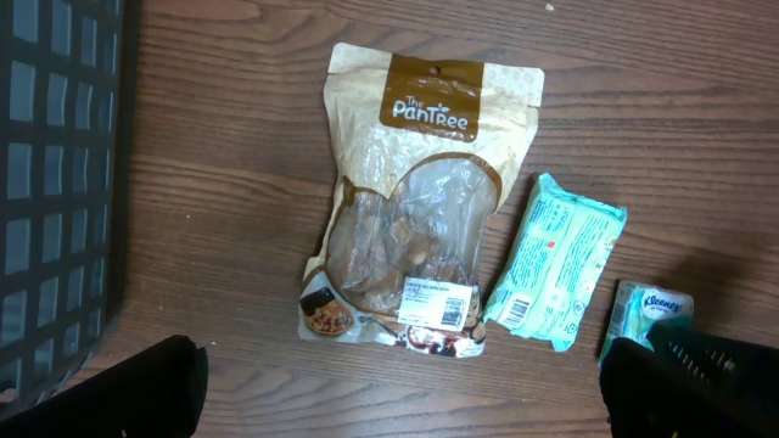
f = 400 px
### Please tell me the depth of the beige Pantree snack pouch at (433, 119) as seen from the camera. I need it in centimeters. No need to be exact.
28 cm.

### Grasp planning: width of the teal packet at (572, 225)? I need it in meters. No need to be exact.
0.07 m.

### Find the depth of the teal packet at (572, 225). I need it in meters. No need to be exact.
0.29 m.

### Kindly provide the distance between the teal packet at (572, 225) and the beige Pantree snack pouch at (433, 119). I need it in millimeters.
129 mm.

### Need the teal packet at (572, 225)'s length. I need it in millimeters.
116 mm.

